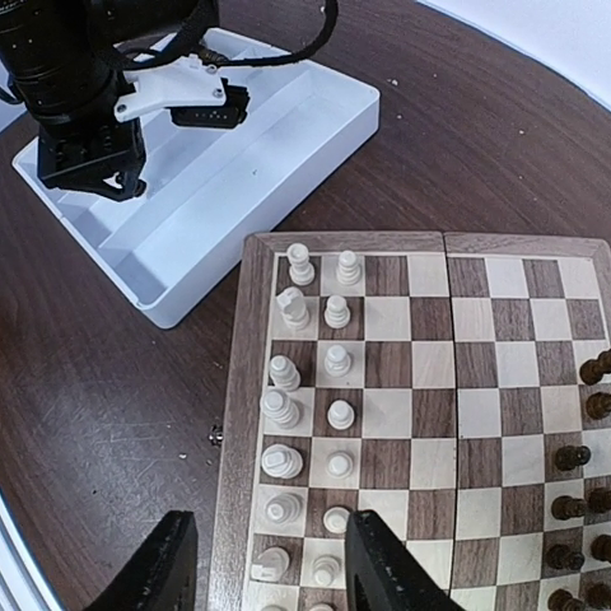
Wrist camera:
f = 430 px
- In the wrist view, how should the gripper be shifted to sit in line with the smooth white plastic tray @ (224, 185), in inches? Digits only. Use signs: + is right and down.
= (-1.4, -1.3)
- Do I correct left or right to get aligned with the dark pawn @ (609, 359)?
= right
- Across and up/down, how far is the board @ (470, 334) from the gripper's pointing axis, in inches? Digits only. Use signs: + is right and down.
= (+5.1, +1.3)
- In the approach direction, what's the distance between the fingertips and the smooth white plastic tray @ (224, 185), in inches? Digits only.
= 12.3
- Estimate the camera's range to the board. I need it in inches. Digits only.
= 10.0
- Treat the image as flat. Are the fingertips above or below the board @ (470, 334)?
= below
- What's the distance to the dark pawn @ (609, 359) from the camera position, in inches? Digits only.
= 7.8
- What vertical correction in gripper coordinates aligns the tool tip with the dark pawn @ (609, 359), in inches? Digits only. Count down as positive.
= +0.9
